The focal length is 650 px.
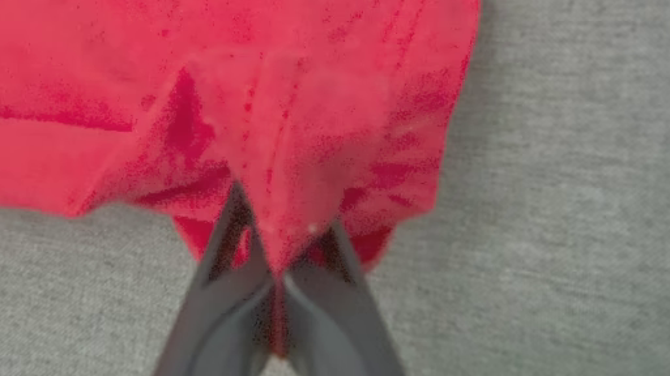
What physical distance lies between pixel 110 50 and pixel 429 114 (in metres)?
0.090

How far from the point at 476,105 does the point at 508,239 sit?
1.21 inches

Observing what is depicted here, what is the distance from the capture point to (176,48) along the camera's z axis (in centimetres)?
16.3

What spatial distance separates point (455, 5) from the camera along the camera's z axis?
0.148 m

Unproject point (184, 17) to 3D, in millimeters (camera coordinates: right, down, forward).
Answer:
(-41, -46, 167)

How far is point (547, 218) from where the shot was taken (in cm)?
13.9

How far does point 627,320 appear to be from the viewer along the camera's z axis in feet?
0.437

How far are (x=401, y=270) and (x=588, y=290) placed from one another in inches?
1.48

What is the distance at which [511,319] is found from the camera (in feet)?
0.452

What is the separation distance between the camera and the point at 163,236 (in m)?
0.160

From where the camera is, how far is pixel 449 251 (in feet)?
0.468

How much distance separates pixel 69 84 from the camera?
0.169 metres

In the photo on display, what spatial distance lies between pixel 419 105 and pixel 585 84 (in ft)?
0.120

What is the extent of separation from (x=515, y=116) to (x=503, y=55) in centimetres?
1.5

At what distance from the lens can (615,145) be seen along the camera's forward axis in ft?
0.456

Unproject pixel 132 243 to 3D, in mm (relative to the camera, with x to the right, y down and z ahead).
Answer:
(-53, 14, 162)

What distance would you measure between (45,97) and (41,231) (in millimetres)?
38

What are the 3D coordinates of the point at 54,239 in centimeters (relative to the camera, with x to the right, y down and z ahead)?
(-7.7, 1.4, 16.9)
